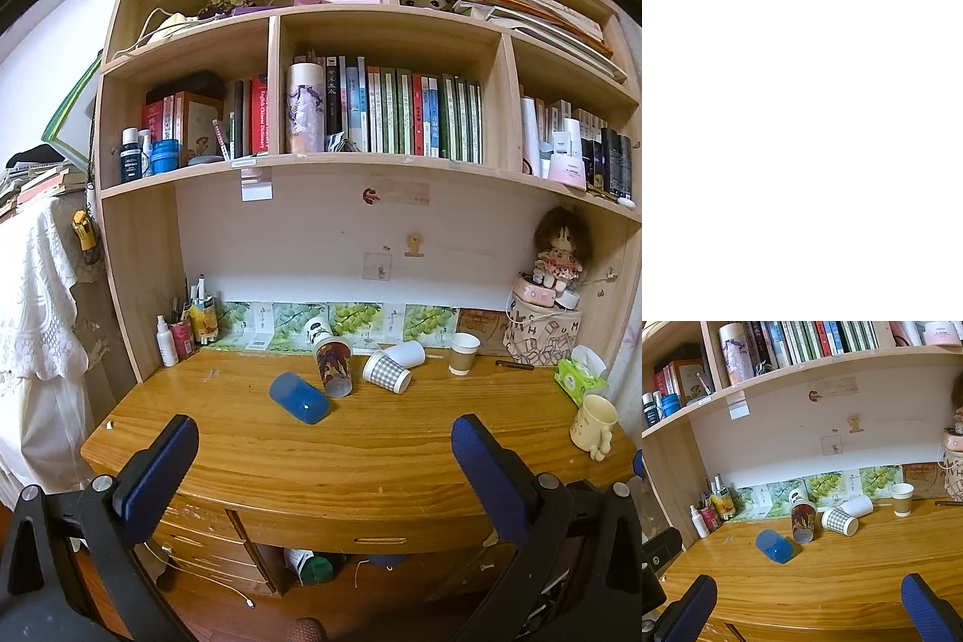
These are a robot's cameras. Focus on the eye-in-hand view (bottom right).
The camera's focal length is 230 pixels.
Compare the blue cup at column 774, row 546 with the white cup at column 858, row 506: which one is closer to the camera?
The blue cup
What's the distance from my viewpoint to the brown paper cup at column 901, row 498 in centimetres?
61.1 centimeters
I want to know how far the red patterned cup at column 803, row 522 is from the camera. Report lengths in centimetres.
63.2 centimeters
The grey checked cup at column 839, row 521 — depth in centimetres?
61.2 centimeters
